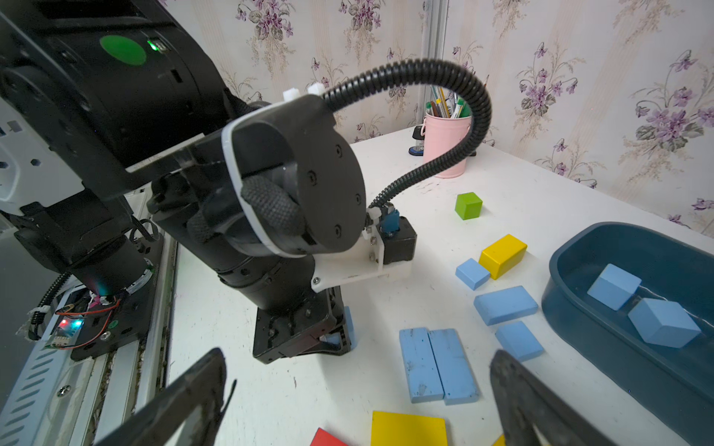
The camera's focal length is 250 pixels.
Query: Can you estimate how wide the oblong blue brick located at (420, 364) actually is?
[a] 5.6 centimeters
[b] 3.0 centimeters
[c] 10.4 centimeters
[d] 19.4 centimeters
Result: b
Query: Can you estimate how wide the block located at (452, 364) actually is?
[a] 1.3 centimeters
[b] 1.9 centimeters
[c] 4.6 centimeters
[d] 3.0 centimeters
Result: d
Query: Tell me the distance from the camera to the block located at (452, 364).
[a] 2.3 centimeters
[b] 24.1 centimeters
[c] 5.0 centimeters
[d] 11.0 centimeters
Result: b
